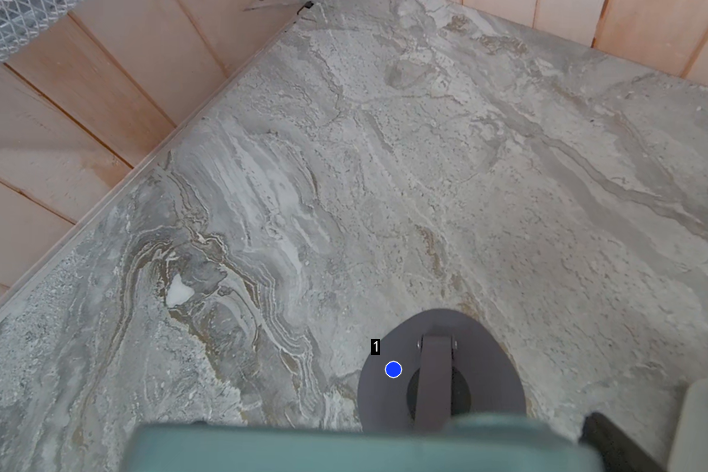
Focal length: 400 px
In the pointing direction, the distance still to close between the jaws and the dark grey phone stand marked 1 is 4 inches.
